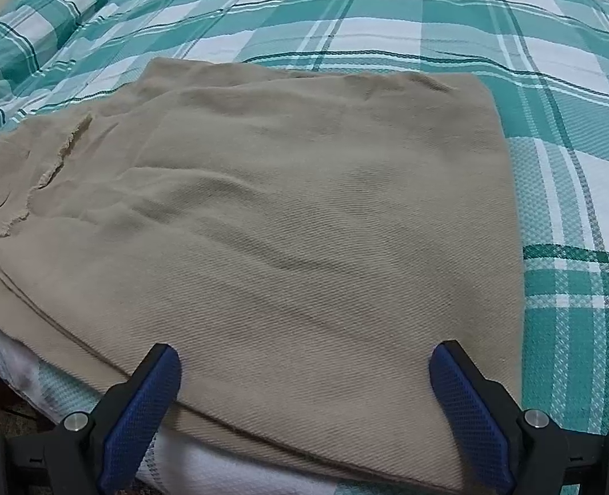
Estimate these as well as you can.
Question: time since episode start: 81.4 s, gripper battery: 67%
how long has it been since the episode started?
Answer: 81.4 s

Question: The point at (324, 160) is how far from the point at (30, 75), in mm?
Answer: ~766 mm

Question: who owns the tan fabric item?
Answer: can't tell from the photo

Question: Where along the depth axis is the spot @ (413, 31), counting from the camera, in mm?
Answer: ~255 mm

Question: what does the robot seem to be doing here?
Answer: probably folding a piece of clothing

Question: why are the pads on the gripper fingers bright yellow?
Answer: they're not yellow, the pads are blue.

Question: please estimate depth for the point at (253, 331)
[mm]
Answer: ~120 mm

